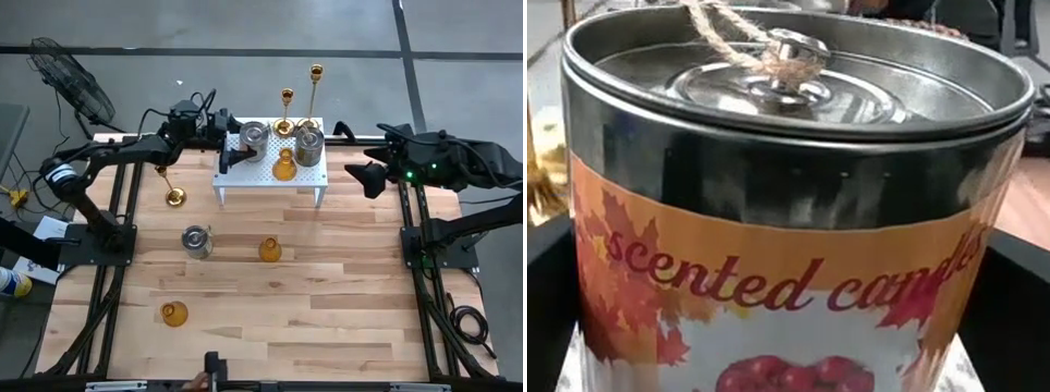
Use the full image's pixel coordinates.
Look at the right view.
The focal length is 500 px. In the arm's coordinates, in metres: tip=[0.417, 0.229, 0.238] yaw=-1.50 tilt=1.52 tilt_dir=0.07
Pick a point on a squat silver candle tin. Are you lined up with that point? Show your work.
Squat silver candle tin: at (792, 230)
Spot straight below the gripper: (765, 244)
Offset right in the picture ≈ 0.000 m
Offset up in the picture ≈ -0.043 m (as if seen from straight overhead; perspective puts the point's pixel above the landing spot)
Picture right, in the arm's axes = (cos(yaw), sin(yaw)) = (cos(-1.50), sin(-1.50)) = (0.071, -0.997)
Picture up, in the arm's axes = (-sin(yaw), cos(yaw)) = (0.997, 0.071)
Move = offset right × picture right + offset up × picture up = 0.000 × (0.071, -0.997) + (-0.043) × (0.997, 0.071) = (-0.043, -0.003) m
New position = tip + move = (0.417, 0.229) + (-0.043, -0.003) = (0.374, 0.226) m
Length of the move = √((-0.043)² + (-0.003)²) = 0.043 m
Lined up (within 0.02 m)? 0.043 ≥ 0.02, so no
